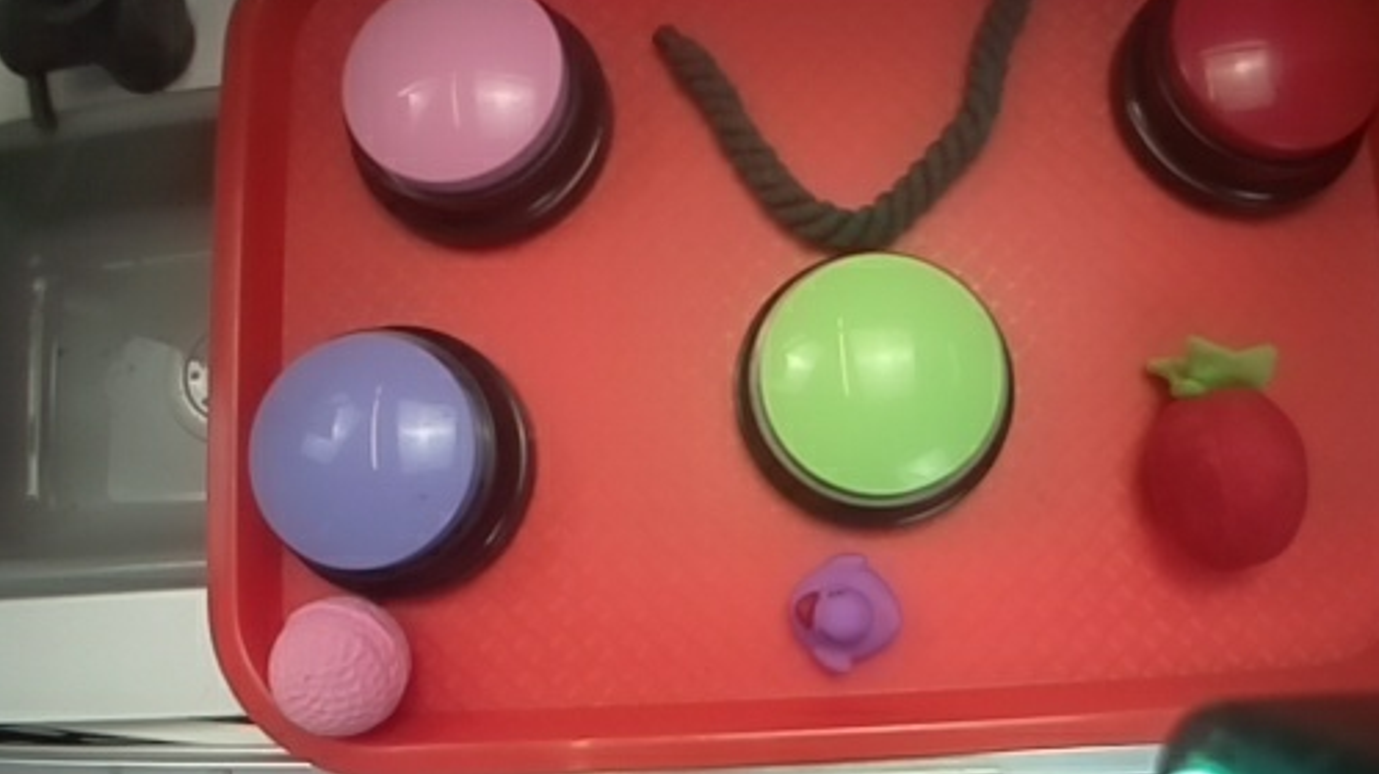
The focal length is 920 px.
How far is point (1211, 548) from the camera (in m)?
0.283
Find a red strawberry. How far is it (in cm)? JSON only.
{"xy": [1225, 471], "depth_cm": 27.5}
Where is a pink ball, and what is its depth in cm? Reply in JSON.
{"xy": [341, 662], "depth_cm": 27.1}
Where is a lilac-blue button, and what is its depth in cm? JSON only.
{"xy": [377, 443], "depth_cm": 26.3}
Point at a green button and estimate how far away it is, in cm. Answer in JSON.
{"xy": [877, 377], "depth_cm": 27.6}
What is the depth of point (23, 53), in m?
0.278
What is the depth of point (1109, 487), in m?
0.301
